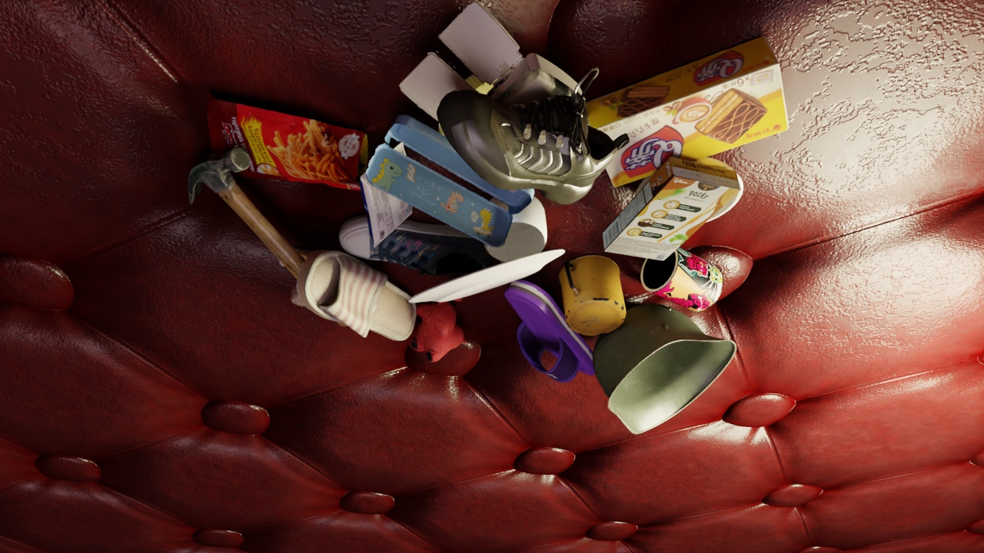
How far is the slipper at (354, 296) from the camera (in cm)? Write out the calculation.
Edges: (301, 268), (414, 324)
Physical size across the line of sight ≈ 19.6 cm
Size in the image = √((414 − 301)² + (324 − 268)²) = 126 px
Focal length ≈ 710 px
Depth = focal length × physical size ÷ size in the image = 710 × 19.6 ÷ 126 = 110.4 cm
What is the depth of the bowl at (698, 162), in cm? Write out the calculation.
Edges: (644, 179), (723, 215)
Physical size across the line of sight ≈ 12.2 cm
Size in the image = √((723 − 644)² + (215 − 179)²) = 87 px
Depth = focal length × physical size ÷ size in the image = 710 × 12.2 ÷ 87 = 99.6 cm
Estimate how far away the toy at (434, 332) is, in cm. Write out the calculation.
Edges: (436, 302), (436, 362)
Physical size across the line of sight ≈ 10.2 cm
Size in the image = 362 − 302 = 60 px
Depth = focal length × physical size ÷ size in the image = 710 × 10.2 ÷ 60 = 120.7 cm
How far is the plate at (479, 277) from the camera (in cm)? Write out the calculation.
Edges: (408, 301), (565, 250)
Physical size across the line of sight ≈ 24.4 cm
Size in the image = √((565 − 408)² + (301 − 250)²) = 165 px
Depth = focal length × physical size ÷ size in the image = 710 × 24.4 ÷ 165 = 105.0 cm
